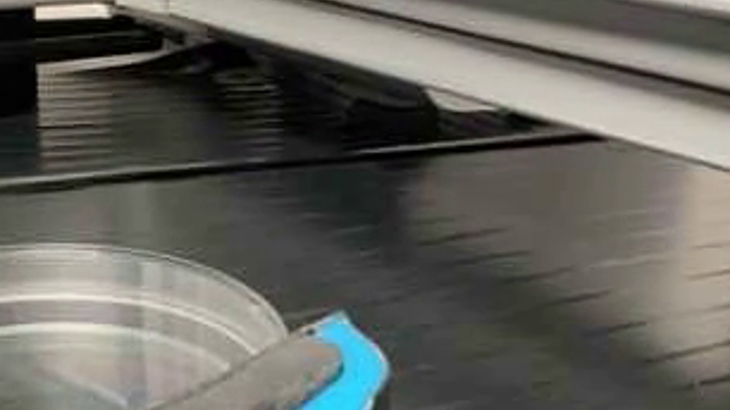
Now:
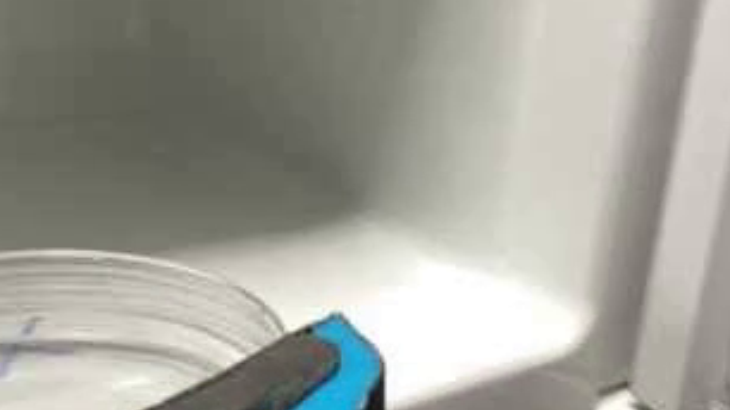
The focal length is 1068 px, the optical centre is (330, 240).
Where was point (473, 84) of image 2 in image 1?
out of view
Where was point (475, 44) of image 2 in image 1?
out of view
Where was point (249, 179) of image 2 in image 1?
out of view
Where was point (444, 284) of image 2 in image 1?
out of view
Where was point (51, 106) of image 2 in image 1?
out of view
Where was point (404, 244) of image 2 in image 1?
out of view
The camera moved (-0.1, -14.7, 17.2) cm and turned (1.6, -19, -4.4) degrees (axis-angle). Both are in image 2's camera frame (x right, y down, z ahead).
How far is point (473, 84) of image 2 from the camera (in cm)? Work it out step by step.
Match in image 1: out of view, so can't triangulate
Estimated depth ≈ 29.8 cm
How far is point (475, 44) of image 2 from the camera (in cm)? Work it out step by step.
Match in image 1: out of view, so can't triangulate
Estimated depth ≈ 29.4 cm
